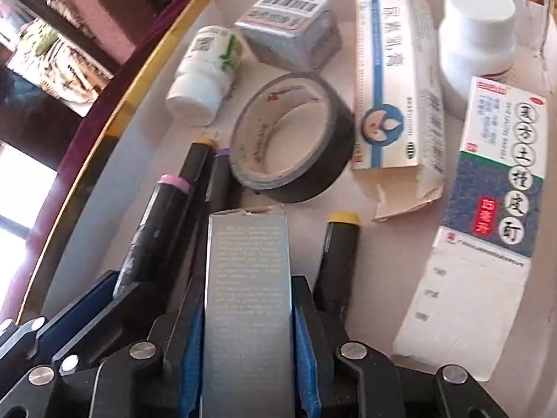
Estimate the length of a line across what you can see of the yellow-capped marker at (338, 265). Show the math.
Actual size ~ 1.3 cm
Opposite edges: (320, 261), (354, 269)
Size in the image = sqrt((354 - 320)**2 + (269 - 261)**2) = 35 px
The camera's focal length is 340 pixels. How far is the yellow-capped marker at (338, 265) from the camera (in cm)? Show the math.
Distance from the camera = focal length * actual size / size in the image = 340 * 1.3 / 35 = 12.6 cm
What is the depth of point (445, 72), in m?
0.12
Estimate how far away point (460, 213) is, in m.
0.09
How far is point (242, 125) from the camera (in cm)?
15.8
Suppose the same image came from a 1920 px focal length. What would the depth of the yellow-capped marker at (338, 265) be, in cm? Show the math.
Distance from the camera = focal length * actual size / size in the image = 1920 * 1.3 / 35 = 71.3 cm
